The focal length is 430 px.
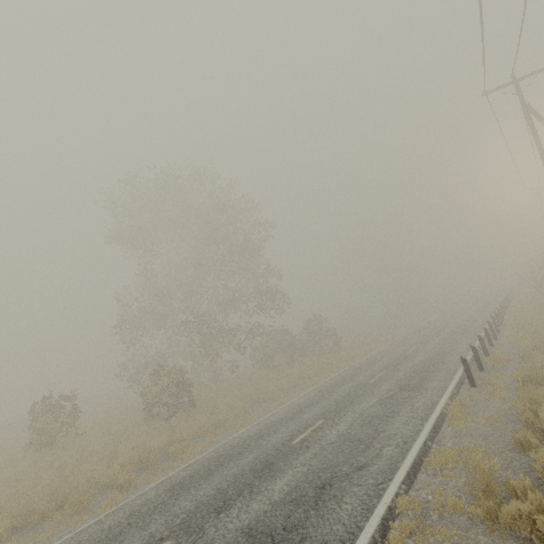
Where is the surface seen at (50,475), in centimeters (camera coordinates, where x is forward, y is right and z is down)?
(1671, -861, 773)

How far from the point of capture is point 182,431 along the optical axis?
18.6 meters

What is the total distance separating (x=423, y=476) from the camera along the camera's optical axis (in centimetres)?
943

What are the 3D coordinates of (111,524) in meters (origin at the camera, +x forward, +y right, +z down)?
(10.34, -3.79, 5.81)

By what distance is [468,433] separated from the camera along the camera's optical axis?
11.4 m

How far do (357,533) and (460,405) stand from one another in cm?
736

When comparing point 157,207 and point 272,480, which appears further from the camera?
point 157,207

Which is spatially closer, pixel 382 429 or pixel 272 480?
pixel 272 480

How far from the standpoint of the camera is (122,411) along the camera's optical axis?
31763 mm

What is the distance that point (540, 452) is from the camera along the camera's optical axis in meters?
8.12

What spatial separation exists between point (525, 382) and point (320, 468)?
7.83 metres

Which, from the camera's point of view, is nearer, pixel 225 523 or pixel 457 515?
pixel 457 515

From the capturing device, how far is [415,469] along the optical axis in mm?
9721

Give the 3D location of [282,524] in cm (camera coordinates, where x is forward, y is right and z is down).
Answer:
(827, 13, 449)

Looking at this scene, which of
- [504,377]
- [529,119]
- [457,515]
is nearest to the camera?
[457,515]

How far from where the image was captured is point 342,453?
11.3 meters

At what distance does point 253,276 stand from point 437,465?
25.5 metres

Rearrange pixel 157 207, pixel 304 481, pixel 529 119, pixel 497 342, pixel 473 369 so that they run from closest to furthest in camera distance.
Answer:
pixel 304 481 < pixel 473 369 < pixel 529 119 < pixel 497 342 < pixel 157 207
